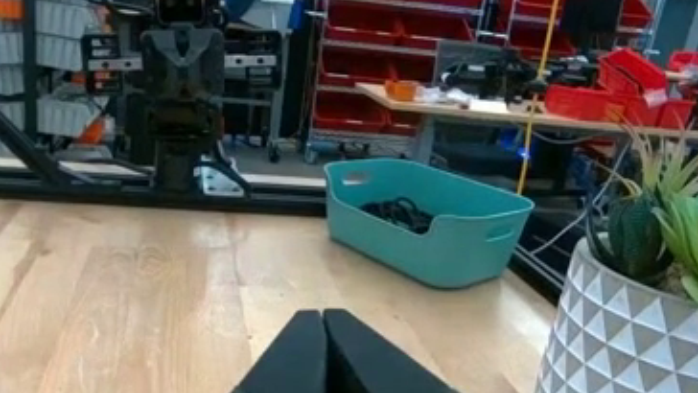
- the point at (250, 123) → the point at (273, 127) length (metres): 0.20
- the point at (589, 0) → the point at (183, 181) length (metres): 3.74
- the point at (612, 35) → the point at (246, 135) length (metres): 2.45
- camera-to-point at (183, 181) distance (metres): 0.72
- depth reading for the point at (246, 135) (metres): 4.60
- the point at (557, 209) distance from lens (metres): 3.85
